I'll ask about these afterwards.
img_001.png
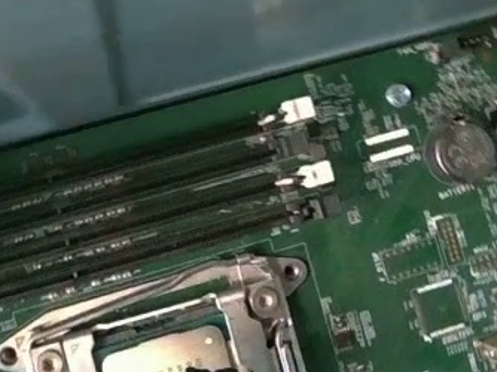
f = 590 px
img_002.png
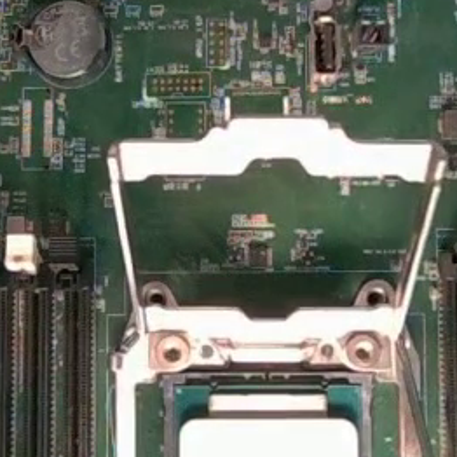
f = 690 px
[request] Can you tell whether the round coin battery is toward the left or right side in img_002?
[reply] left
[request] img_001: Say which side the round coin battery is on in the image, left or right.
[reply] right
